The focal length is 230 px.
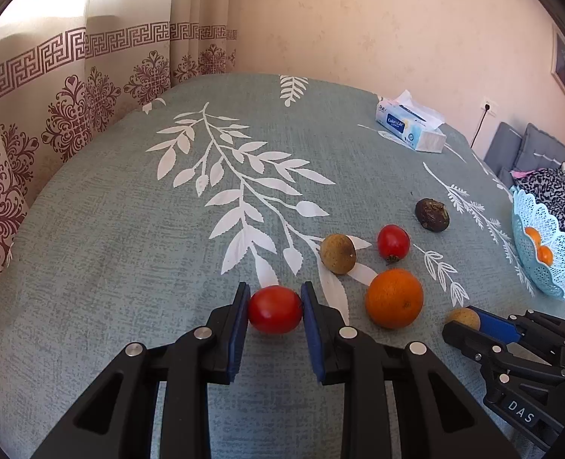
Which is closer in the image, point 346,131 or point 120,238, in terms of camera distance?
point 120,238

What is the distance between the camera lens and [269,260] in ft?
0.521

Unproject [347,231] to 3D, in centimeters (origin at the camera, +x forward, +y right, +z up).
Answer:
(18.9, 5.4, -0.2)

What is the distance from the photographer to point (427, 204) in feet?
0.674

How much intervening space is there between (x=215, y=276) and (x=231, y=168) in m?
0.125

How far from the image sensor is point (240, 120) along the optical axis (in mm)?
303

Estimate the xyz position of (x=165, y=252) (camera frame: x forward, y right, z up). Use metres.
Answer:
(0.148, -0.081, -0.016)

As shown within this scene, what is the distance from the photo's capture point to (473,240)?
0.682 feet

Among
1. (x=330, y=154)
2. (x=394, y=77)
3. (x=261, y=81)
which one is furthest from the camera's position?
(x=394, y=77)

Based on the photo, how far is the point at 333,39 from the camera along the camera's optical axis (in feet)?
2.601

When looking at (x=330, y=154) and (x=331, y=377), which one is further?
(x=330, y=154)

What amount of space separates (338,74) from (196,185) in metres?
1.072

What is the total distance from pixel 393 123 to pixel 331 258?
34.7cm

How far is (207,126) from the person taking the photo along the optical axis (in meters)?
0.277

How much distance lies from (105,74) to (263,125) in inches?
13.88

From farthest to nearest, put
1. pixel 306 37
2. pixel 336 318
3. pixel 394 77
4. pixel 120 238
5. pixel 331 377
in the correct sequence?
pixel 394 77 → pixel 306 37 → pixel 120 238 → pixel 336 318 → pixel 331 377

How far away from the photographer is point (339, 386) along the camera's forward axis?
10.4cm

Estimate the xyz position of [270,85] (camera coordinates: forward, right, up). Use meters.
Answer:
(0.424, -0.024, 0.303)

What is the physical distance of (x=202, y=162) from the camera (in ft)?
0.737

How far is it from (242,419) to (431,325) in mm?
141

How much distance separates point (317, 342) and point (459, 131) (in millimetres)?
1585

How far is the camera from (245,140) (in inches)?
10.41

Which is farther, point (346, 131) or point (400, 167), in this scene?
point (346, 131)
